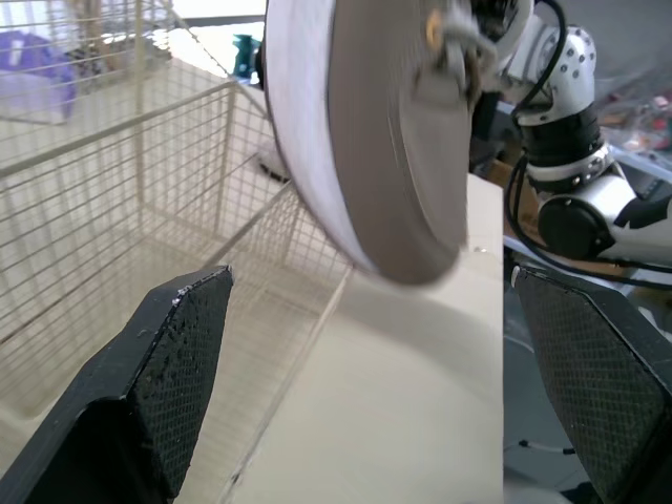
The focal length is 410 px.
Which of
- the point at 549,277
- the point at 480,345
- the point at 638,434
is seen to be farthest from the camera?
the point at 480,345

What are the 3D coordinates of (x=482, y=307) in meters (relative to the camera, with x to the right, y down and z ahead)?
(0.165, 0.065, 0.483)

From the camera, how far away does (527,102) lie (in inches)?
13.09

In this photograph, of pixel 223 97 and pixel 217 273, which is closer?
pixel 217 273

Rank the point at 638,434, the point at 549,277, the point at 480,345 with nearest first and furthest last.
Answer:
the point at 638,434 → the point at 549,277 → the point at 480,345

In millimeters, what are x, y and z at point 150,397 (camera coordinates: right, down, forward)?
(-28, 22, 61)

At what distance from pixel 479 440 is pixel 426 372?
0.233 ft

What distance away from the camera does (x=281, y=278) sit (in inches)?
16.58

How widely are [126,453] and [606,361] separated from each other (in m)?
0.077

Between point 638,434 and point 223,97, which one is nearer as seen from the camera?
point 638,434

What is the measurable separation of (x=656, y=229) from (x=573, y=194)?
0.066m

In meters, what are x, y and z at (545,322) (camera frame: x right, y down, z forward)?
(0.044, 0.015, 0.089)

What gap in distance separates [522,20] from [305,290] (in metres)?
0.287

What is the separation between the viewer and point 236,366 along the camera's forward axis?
33.3 centimetres

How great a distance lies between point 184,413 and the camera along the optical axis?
7.2 centimetres

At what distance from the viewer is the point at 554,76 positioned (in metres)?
0.309

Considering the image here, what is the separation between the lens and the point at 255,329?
36.7cm

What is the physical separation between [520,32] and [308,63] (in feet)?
0.662

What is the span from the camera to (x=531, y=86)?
0.314 m

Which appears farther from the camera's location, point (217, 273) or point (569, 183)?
point (569, 183)

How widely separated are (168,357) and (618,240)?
0.384m

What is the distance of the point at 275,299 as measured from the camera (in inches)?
15.72

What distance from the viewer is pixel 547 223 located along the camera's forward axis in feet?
1.244
